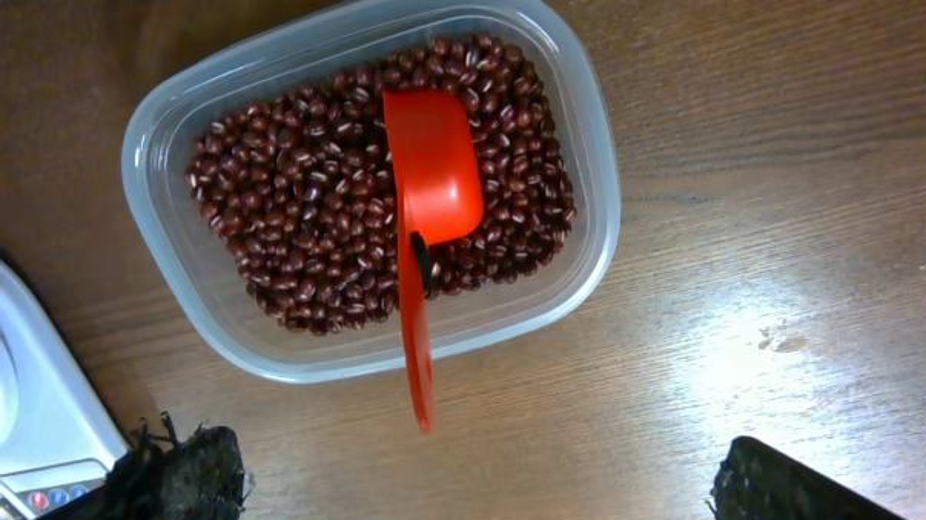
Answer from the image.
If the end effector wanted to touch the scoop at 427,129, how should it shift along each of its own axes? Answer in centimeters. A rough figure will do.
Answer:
In the end effector's own frame, reaching the scoop at 427,129 takes a move of 2 cm to the left, 5 cm up and 10 cm forward.
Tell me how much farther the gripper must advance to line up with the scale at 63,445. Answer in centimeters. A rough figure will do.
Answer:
14 cm.
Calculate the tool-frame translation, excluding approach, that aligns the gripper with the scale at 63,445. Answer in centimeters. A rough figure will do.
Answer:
To center the scale at 63,445 on the tool axis, the gripper moves 24 cm to the left and 13 cm down.
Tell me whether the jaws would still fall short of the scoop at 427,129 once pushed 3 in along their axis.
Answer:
Yes
